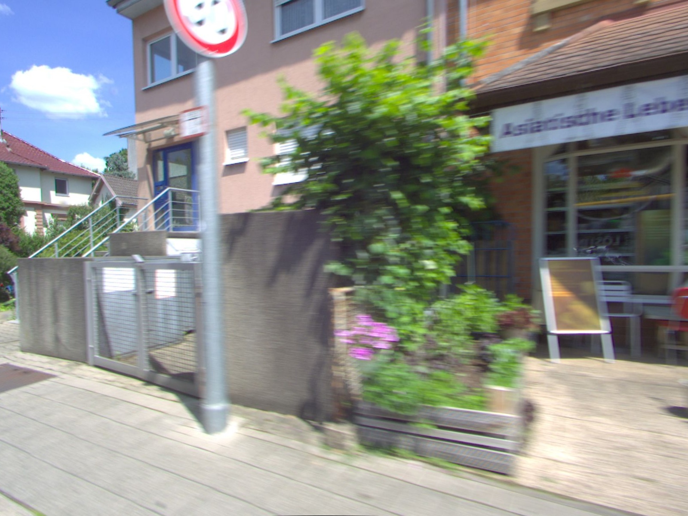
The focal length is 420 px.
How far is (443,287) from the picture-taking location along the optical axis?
5747mm

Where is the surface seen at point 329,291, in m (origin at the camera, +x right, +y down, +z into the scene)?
(-0.11, 0.25, 3.24)

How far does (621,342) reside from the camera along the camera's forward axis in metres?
5.80

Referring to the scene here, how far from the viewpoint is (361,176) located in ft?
11.3

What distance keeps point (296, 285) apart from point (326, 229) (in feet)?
1.74

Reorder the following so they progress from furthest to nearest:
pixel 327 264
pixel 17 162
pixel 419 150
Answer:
pixel 17 162
pixel 419 150
pixel 327 264

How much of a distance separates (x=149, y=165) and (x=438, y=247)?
884 cm

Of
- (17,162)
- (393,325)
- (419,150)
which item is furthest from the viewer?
(17,162)

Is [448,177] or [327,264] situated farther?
[448,177]

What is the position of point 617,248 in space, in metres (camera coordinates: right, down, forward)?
(3.95, -0.13, 6.31)

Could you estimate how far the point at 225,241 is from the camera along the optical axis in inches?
141

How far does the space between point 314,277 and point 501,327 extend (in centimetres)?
217

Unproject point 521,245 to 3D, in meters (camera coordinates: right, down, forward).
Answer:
(2.65, -0.17, 6.45)

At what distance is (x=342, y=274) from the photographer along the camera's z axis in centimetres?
312

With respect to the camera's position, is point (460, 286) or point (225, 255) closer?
point (225, 255)

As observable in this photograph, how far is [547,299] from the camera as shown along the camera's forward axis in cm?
544

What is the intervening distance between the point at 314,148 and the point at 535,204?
4172 mm

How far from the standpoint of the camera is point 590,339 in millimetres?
5870

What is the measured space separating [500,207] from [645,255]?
191 centimetres

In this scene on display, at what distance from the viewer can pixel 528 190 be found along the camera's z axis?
640 centimetres

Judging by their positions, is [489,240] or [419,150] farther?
[489,240]

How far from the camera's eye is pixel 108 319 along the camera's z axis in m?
5.00

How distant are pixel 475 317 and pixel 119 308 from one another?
13.1 ft
